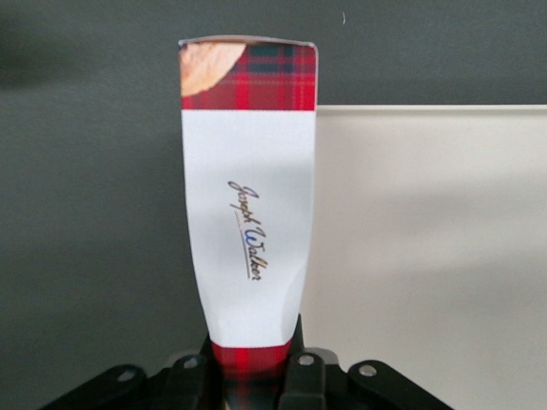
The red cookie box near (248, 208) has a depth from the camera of 0.115 meters.
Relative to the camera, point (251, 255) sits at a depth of 0.119 meters.
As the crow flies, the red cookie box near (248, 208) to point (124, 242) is 0.190 meters.
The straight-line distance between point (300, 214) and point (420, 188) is 0.175 meters.
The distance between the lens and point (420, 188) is 0.260 meters.
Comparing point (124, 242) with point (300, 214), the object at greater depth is point (124, 242).
